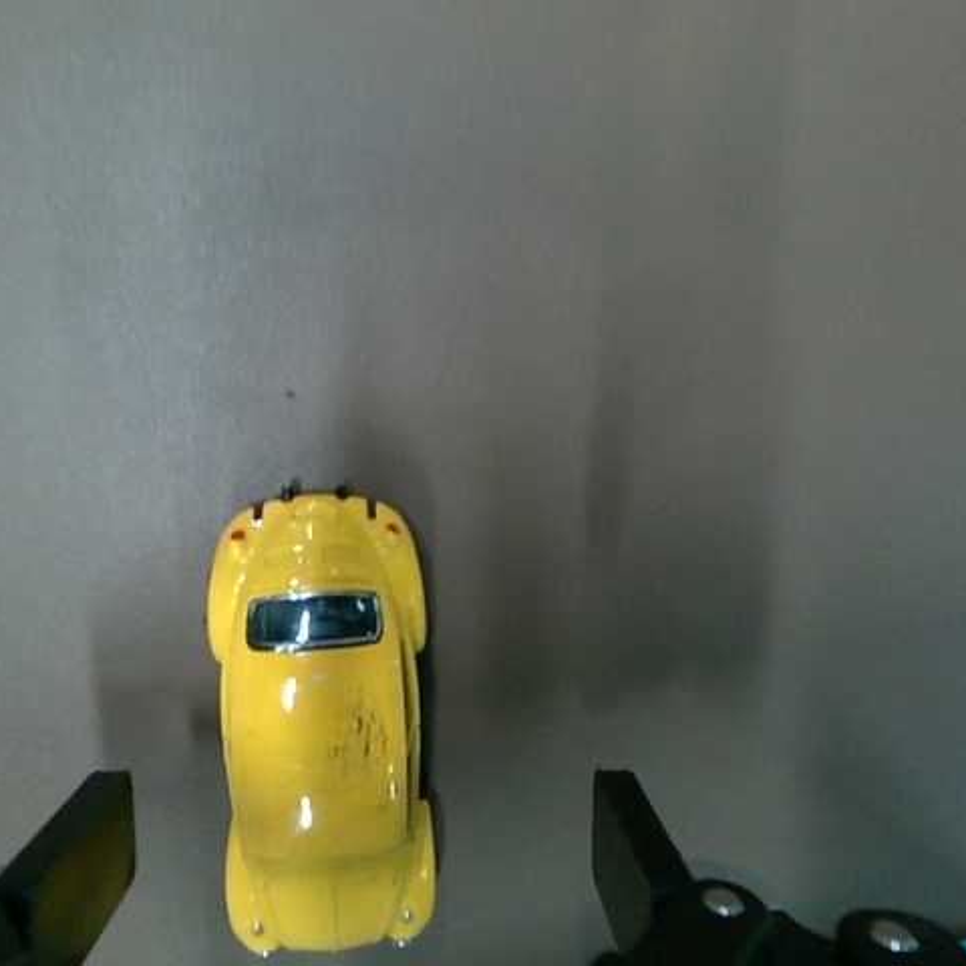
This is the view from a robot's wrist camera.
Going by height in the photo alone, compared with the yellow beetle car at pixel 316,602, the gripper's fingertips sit lower.
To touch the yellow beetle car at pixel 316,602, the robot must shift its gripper 0.008 metres to the left, 0.043 metres up and 0.014 metres back.
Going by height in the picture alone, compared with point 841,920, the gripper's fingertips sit higher.
